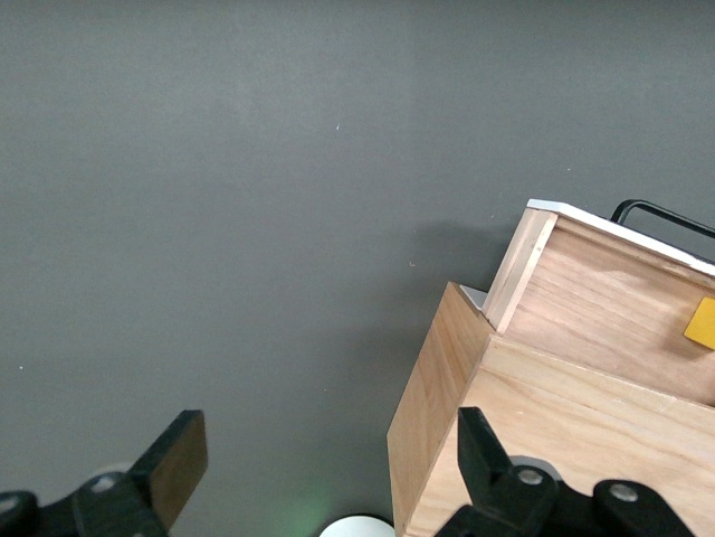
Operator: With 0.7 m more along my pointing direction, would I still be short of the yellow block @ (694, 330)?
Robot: no
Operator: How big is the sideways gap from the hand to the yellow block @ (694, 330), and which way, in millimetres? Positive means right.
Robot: +352
